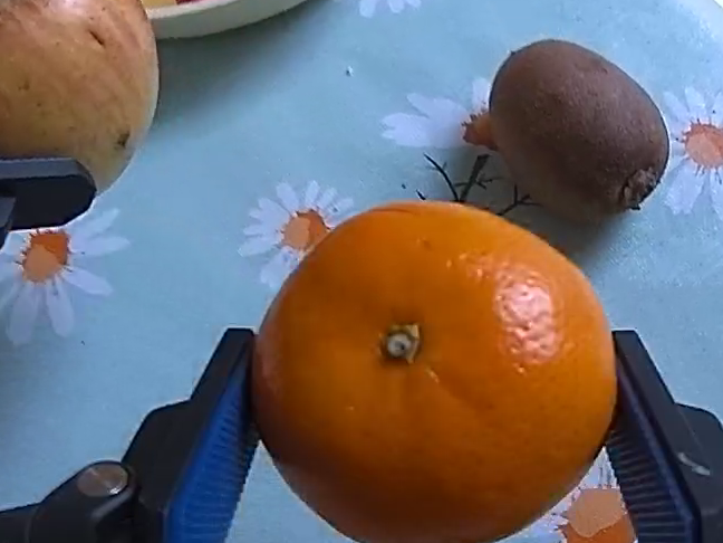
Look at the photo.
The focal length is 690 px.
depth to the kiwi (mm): 196
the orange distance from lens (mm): 93
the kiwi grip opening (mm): 62
